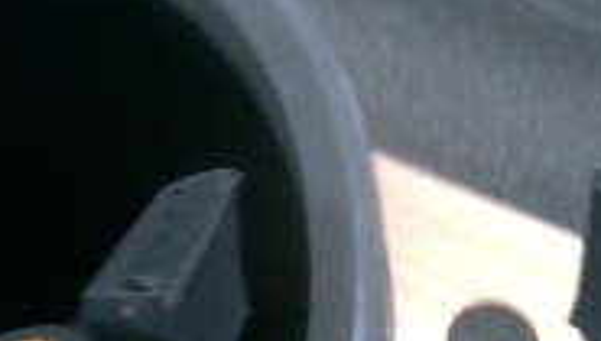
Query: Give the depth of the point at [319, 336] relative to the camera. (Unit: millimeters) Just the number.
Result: 111
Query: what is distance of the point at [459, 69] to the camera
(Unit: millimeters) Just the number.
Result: 1324
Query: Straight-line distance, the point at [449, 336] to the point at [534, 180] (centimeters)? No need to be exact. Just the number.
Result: 85
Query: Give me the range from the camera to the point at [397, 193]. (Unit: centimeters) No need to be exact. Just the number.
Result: 44
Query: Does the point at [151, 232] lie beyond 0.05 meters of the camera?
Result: Yes.
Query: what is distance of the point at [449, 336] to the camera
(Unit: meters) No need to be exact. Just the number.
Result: 0.39
